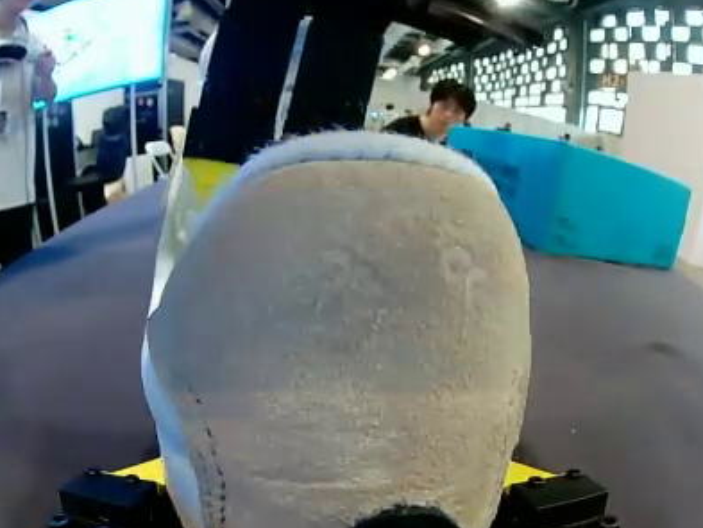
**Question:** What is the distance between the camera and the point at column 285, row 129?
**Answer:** around 0.09 metres

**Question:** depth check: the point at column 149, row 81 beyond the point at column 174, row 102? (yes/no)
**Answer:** no

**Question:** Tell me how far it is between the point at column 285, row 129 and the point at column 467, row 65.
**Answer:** around 7.40 metres

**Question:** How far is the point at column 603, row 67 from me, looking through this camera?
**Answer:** around 4.60 metres

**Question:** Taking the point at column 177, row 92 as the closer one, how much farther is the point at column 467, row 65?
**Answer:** around 1.78 metres

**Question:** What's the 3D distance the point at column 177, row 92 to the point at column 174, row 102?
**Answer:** around 0.18 metres

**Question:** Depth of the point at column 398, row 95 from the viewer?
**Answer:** around 5.72 metres

